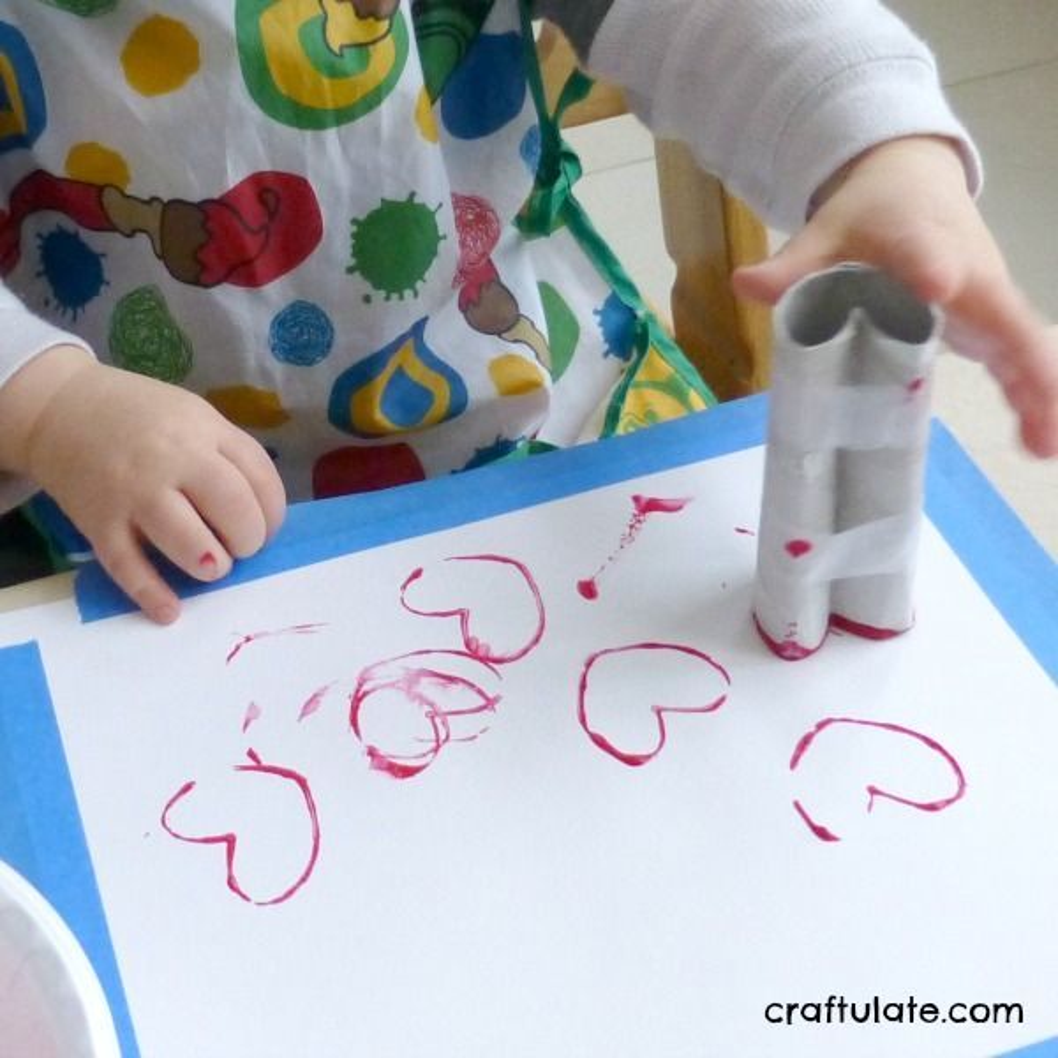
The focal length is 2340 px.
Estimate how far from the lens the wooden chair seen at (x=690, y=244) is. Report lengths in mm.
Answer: Approximately 883mm.
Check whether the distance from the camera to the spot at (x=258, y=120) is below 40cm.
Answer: no
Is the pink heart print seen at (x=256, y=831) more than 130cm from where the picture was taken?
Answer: no
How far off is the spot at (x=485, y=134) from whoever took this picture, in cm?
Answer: About 83.3cm.
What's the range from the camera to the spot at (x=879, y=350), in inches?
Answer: About 22.6in.
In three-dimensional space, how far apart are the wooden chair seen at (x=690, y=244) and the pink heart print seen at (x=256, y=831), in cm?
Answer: It's about 35.3cm.
